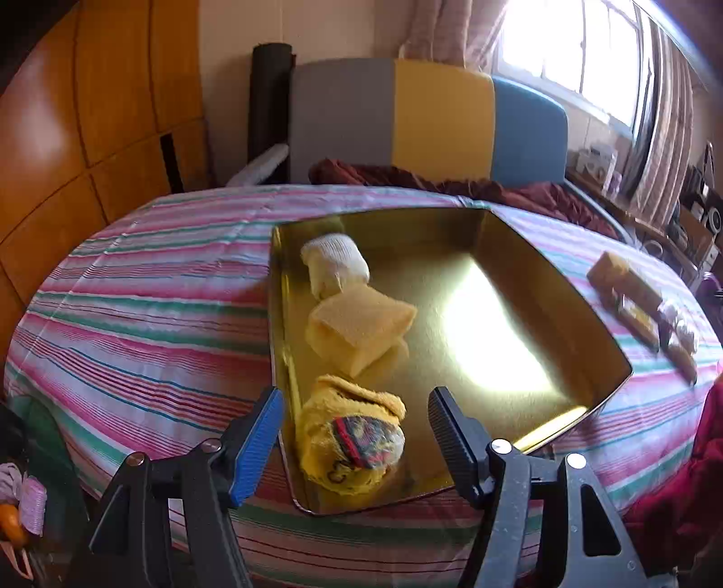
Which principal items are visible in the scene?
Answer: The scene contains a shallow metallic tray holding three soft items, a cloth-covered bed, a headboard, a window with curtains, several small objects and a two-fingered gripper.
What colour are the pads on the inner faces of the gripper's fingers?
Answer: The visible pad on the inner face of the gripper's finger is blue.
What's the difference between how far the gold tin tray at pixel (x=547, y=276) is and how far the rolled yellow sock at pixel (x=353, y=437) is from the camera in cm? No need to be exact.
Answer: roughly 12 cm
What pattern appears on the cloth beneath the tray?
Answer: The cloth bears a pattern of multicoloured stripes.
